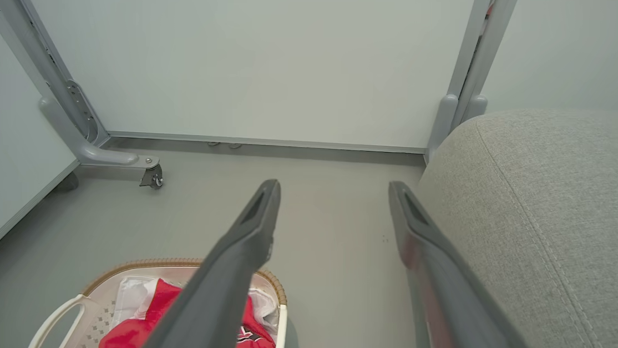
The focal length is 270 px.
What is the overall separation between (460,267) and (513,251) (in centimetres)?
22.6

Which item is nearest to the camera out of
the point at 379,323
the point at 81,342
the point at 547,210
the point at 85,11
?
the point at 547,210

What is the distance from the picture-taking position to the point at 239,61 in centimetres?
62.9

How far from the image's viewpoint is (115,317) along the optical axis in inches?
16.75

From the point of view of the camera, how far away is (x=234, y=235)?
0.275ft

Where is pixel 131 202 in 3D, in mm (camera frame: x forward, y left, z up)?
(718, 456, -74)

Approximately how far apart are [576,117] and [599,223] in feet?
0.617

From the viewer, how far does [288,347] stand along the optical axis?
461mm

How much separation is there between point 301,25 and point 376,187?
43.4cm

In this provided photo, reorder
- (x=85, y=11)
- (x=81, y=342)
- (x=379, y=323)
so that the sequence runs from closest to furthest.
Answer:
(x=81, y=342) < (x=379, y=323) < (x=85, y=11)

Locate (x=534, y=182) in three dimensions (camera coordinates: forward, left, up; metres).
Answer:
(0.258, -0.227, -0.009)

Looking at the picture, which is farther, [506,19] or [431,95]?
[431,95]

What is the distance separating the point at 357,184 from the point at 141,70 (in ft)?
2.021

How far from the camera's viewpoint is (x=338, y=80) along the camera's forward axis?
628 mm

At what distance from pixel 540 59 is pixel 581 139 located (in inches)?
14.74

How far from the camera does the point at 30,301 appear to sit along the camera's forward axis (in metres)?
0.540

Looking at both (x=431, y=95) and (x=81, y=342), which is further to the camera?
(x=431, y=95)

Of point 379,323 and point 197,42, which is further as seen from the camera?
point 197,42

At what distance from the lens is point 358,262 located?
1.864 ft

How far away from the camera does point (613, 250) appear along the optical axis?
18.9 cm

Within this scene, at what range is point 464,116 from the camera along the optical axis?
0.637 meters

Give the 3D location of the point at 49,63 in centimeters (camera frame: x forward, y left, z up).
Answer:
(66.7, 64.1, 27.3)

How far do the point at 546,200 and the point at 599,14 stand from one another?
1.715 ft
